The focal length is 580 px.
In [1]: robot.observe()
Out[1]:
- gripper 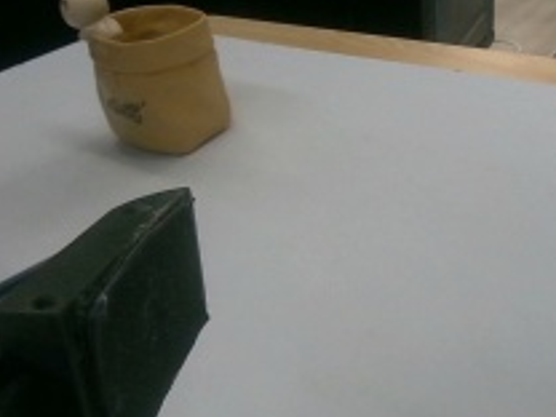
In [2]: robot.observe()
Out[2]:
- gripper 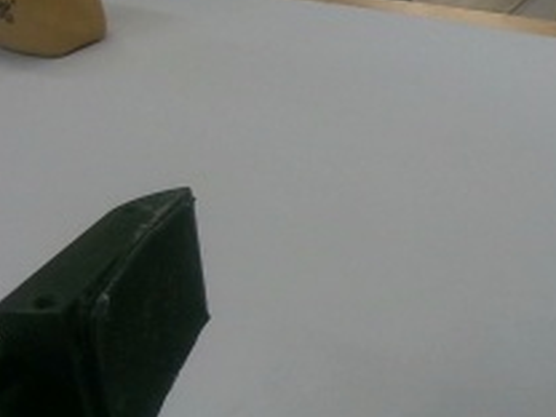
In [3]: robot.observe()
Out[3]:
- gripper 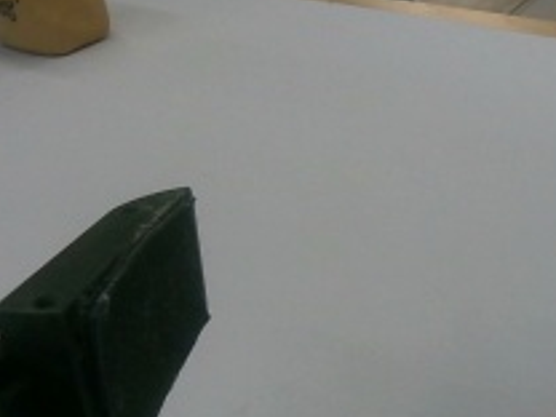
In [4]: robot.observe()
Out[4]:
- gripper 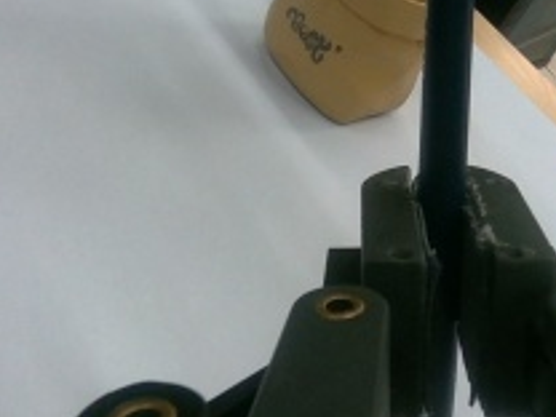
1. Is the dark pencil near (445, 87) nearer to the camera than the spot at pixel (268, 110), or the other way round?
The dark pencil near (445, 87) is nearer.
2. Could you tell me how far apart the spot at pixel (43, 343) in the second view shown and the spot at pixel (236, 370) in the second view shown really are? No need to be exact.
My estimate is 13 cm.
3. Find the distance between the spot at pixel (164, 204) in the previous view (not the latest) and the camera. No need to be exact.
It's 10 cm away.
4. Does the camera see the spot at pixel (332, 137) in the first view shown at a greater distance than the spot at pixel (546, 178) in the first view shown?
Yes
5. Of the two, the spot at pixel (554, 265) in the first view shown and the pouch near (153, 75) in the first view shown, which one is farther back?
That would be the pouch near (153, 75) in the first view shown.
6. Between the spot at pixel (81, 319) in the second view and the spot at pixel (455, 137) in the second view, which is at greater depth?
Probably the spot at pixel (455, 137) in the second view.
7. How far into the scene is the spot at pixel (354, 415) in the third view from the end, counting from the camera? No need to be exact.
Close to 17 cm.
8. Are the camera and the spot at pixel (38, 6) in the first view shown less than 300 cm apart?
Yes
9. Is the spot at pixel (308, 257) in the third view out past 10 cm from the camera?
Yes
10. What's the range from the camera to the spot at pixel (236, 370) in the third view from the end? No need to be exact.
About 19 cm.
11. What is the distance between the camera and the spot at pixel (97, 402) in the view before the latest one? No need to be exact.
About 7 cm from the camera.
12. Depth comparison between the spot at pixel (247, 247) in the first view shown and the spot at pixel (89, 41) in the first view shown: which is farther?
The spot at pixel (89, 41) in the first view shown is further.
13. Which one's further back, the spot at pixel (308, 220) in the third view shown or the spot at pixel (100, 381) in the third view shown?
The farther one is the spot at pixel (308, 220) in the third view shown.
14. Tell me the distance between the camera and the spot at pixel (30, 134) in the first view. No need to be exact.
Roughly 47 cm.
